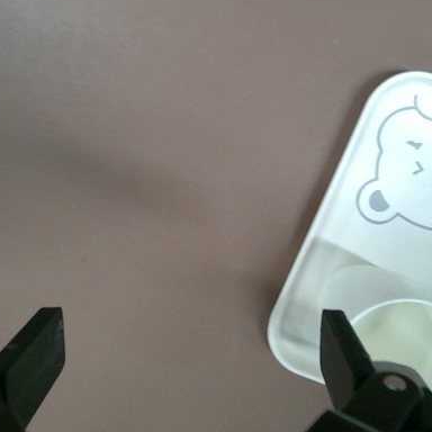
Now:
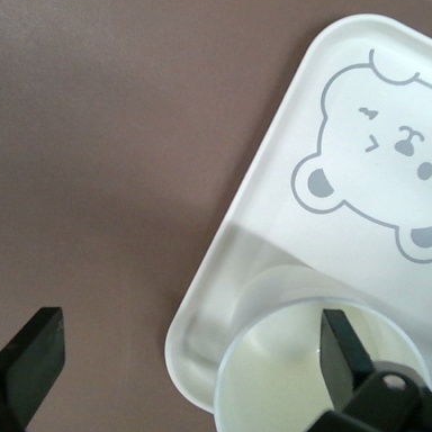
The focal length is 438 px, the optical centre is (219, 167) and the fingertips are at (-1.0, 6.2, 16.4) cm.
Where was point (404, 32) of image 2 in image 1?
out of view
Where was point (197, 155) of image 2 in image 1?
[283, 186]
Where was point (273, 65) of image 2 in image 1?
[339, 111]
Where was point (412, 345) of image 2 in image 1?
out of view
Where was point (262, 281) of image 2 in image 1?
[338, 279]
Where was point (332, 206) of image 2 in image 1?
[388, 217]
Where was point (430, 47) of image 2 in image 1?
out of view
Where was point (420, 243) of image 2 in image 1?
out of view
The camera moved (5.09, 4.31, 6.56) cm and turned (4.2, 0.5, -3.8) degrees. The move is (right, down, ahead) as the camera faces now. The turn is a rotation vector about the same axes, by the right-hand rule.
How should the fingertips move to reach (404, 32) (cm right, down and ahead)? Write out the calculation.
In image 1: out of view, so can't triangulate
Depth by eye ≈ 21.4 cm
Right of the camera = (x − centre x) × depth ÷ focal length = (404 − 219) × 21.4 ÷ 438 = 9.0 cm
Down from the camera = (y − centre y) × depth ÷ focal length = (32 − 167) × 21.4 ÷ 438 = -6.6 cm
Offset = (right, down, depth) − fingertips = (9.0, -6.6, 21.4) − (-1.0, 6.2, 16.4) = (10.0, -12.8, 5.0) cm
Is that point where the fingertips would close? no
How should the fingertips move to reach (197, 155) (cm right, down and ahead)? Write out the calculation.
In image 1: (283, 186)
Lens distortion: small
Without the rotation = (283, 186) rotated by (-4.2, -0.5, 3.8) degrees = (277, 222)
Shift in x = 277 − 197 = 80 px
Pixels from centre = 277 − 219 = 58 px
Depth = (focal length × move right − pixels from centre × move ahead) ÷ shift = (438 × 5.09 − 58 × 6.56) ÷ 80 = (2229.42 − 380.48) ÷ 80 = 1848.94 ÷ 80 = 23.1 cm
Right of the camera = (x − centre x) × depth ÷ focal length = (197 − 219) × 23.1 ÷ 438 = -1.2 cm
Down from the camera = (y − centre y) × depth ÷ focal length = (155 − 167) × 23.1 ÷ 438 = -0.6 cm
Offset = (right, down, depth) − fingertips = (-1.2, -0.6, 23.1) − (-1.0, 6.2, 16.4) = (-0.2, -6.8, 6.7) cm
Is that point where the fingertips would close? no
